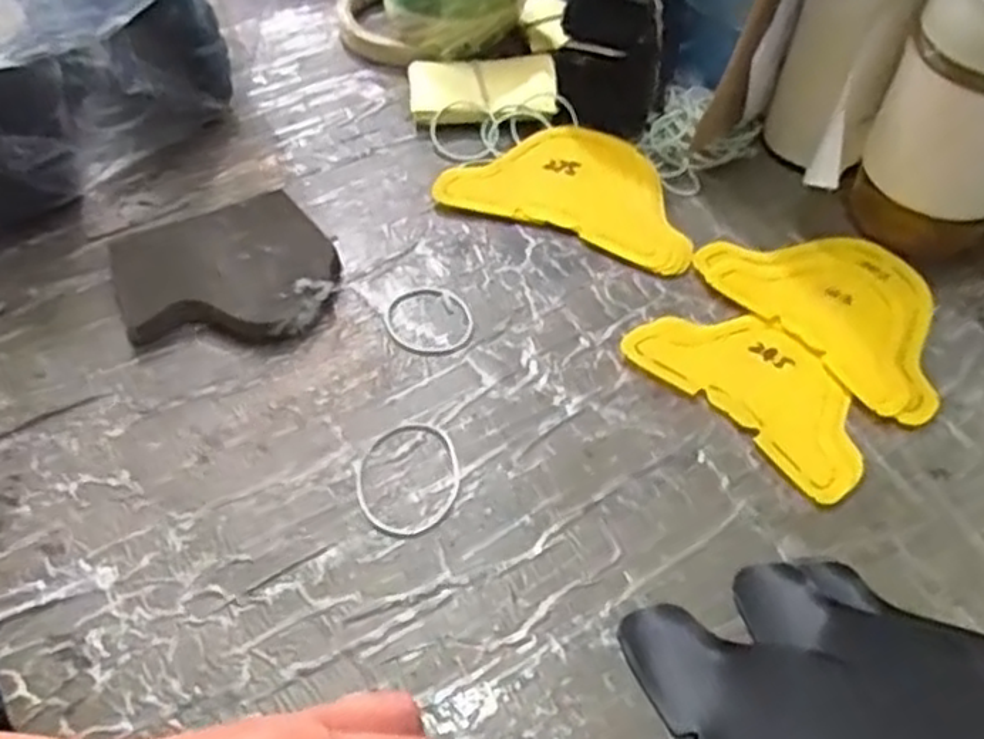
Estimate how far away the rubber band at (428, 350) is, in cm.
48.8
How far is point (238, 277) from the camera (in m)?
0.474
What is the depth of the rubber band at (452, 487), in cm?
42.5
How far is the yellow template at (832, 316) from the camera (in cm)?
50.6
